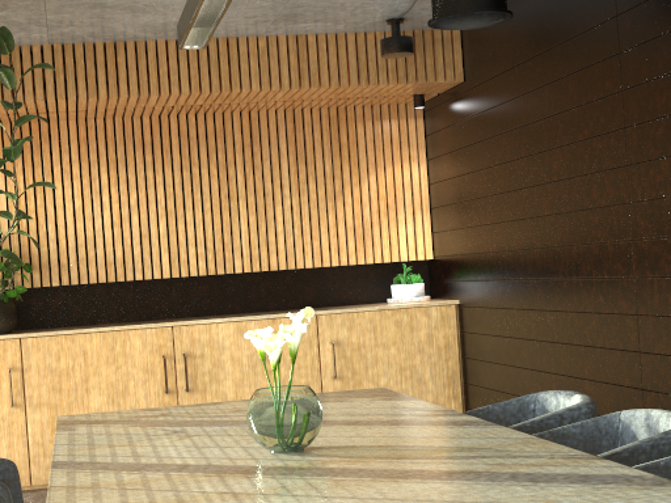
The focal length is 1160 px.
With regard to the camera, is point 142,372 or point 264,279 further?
point 264,279

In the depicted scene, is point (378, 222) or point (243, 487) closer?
point (243, 487)

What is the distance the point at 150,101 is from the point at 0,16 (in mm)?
1700

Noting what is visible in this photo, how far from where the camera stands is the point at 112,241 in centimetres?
1002

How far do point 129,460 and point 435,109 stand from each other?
6469mm

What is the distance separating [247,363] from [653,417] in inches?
206

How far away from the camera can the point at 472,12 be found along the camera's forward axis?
696 centimetres

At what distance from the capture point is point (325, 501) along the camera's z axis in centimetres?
343

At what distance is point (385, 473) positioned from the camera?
3833mm

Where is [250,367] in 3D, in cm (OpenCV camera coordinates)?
(-71, 97, 965)

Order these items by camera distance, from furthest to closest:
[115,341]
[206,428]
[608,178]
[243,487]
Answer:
[115,341], [608,178], [206,428], [243,487]

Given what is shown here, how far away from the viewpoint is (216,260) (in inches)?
403

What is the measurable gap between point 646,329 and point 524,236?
1.84m

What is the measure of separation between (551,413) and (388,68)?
4.69 m

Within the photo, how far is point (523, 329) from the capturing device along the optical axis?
8.68 meters

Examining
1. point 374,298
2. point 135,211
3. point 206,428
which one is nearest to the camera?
point 206,428

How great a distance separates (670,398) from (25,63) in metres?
5.28

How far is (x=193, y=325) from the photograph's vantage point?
9.56 m

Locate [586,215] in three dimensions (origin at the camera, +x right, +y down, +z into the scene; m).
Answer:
(1.59, -0.23, 7.54)

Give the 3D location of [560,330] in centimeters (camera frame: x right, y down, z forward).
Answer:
(153, 54, 804)

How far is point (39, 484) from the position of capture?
30.3 feet

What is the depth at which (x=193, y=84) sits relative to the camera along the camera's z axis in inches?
358

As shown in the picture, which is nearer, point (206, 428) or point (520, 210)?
point (206, 428)
